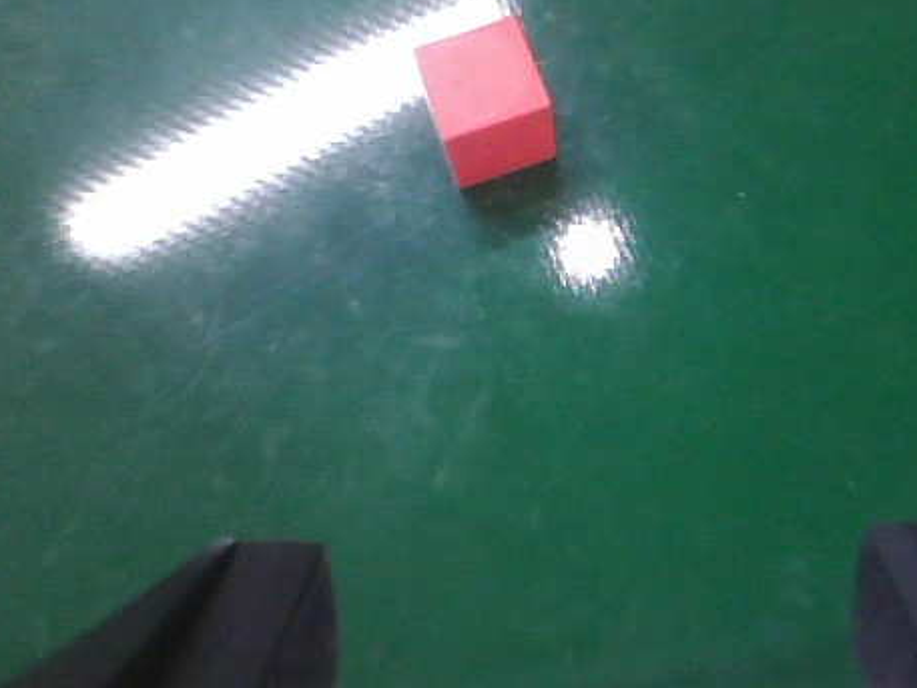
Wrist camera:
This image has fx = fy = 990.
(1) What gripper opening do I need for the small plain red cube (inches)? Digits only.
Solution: 1.4
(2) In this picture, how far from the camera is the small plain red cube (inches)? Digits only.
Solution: 11.7
